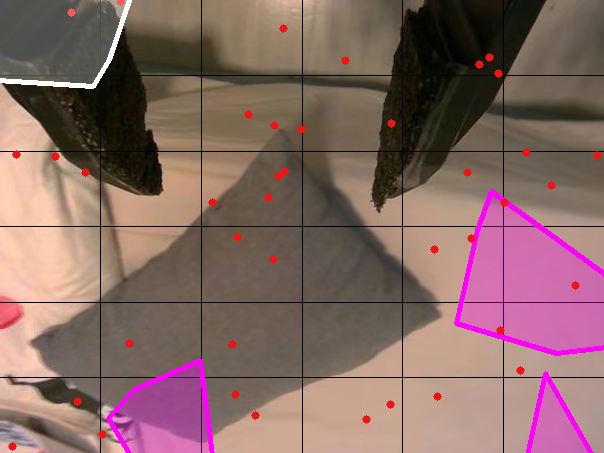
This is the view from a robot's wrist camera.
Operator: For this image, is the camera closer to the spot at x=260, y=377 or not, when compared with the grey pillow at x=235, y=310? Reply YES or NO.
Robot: NO
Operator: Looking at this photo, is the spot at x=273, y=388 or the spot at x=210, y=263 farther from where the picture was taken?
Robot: The spot at x=273, y=388
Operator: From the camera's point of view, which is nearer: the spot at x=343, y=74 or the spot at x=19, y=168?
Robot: The spot at x=19, y=168
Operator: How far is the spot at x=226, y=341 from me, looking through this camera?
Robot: 388 millimetres
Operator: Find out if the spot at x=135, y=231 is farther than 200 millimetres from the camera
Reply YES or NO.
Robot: YES
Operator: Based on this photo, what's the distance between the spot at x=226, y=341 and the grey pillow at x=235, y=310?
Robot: 44 millimetres
